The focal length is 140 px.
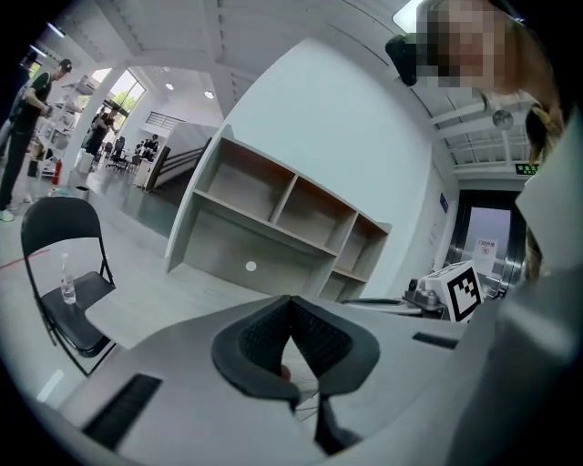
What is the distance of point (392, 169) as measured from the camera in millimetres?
743

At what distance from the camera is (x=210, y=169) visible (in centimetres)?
45.6

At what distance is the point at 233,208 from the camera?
1.460ft

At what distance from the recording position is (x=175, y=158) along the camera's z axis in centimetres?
312.9

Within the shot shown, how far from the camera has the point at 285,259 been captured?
65.6 centimetres

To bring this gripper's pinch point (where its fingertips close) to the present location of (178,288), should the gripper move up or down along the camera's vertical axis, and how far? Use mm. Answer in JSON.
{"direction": "down", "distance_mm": 153}

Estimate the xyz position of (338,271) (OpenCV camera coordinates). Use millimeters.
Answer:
(217, 185, 582)

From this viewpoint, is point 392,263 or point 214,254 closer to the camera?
point 214,254

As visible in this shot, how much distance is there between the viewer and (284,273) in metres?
0.666

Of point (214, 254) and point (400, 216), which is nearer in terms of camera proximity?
point (214, 254)

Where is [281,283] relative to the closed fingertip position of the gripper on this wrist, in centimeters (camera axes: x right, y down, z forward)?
(-5.3, 21.7, 56.0)

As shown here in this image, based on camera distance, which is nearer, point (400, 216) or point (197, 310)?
point (197, 310)

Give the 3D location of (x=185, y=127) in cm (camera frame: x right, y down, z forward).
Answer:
(-303.3, -299.0, 284.5)

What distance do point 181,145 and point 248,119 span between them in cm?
450.4

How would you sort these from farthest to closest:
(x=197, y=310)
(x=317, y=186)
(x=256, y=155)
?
(x=317, y=186)
(x=256, y=155)
(x=197, y=310)

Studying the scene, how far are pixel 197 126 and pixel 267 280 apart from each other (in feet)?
17.349

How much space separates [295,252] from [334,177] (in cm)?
43.0

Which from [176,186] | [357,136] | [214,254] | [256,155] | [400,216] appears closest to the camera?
[256,155]

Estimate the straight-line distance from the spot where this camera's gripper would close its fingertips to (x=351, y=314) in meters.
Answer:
0.052

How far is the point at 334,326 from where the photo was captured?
0.189ft

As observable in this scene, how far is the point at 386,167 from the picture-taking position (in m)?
0.729

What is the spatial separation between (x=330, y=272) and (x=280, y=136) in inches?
25.96

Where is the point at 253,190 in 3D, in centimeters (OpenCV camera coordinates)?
(-15.8, -17.4, 57.7)

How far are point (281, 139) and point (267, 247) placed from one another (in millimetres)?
505

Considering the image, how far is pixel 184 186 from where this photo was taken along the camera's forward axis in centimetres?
345.6

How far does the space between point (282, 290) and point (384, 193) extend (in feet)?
2.758

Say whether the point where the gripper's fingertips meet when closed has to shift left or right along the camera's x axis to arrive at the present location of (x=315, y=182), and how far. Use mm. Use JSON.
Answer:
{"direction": "right", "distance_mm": 90}
